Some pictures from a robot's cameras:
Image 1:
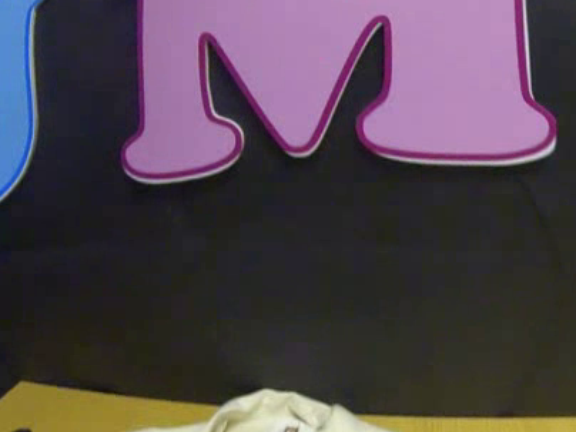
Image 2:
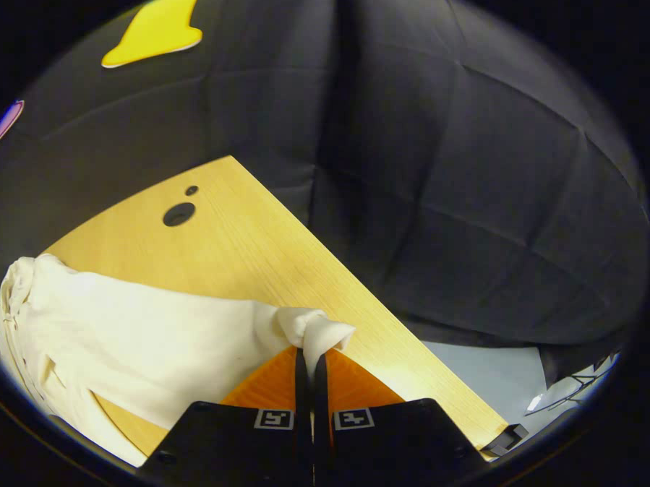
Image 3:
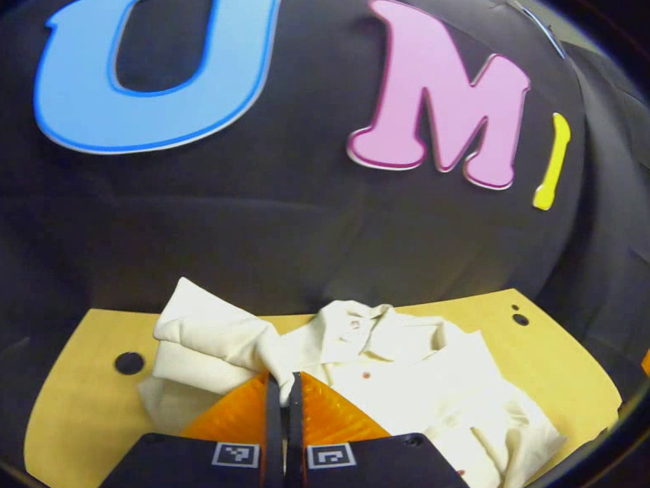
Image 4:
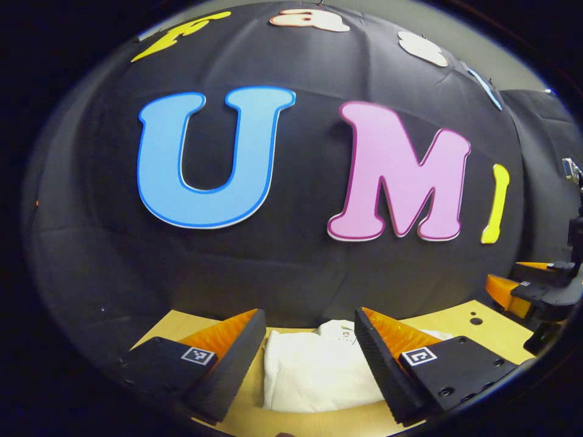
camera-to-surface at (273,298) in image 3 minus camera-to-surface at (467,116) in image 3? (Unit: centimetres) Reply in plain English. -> The surface at (273,298) in image 3 is more remote from the camera than the surface at (467,116) in image 3 by 12.0 centimetres.
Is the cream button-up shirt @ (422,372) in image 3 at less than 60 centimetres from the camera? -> yes
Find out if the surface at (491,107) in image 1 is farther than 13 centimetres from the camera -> yes
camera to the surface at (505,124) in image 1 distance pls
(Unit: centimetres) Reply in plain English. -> The surface at (505,124) in image 1 appears at a camera distance of 31.8 centimetres.
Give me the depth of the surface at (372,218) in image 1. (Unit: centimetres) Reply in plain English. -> The surface at (372,218) in image 1 appears at a camera distance of 37.4 centimetres.
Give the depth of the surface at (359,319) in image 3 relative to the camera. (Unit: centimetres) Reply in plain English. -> From the look of it, the surface at (359,319) in image 3 is 48.6 centimetres from the camera.
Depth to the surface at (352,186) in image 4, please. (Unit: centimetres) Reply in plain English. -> The range from the camera to the surface at (352,186) in image 4 is 32.4 centimetres.
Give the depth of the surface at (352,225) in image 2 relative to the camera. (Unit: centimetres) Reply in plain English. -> The depth of the surface at (352,225) in image 2 is 55.9 centimetres.
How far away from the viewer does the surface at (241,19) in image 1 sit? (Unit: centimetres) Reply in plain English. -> From where the picture was taken, the surface at (241,19) in image 1 is about 33.8 centimetres away.
